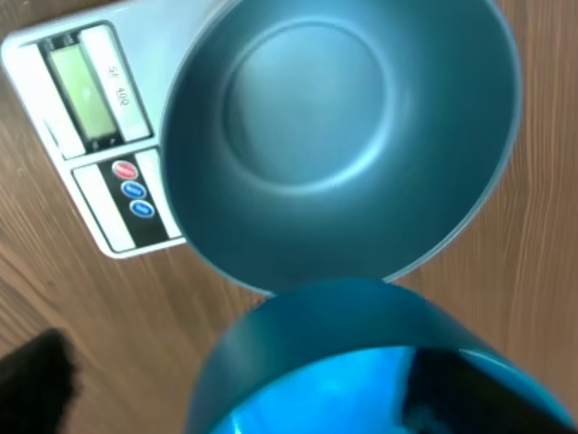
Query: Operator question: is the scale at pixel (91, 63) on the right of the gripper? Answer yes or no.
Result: No.
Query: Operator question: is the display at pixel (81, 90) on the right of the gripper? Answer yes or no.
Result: No.
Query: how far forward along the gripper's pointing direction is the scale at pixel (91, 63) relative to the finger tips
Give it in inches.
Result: 7.0 in.
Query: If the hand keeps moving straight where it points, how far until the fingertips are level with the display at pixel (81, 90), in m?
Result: 0.180 m.
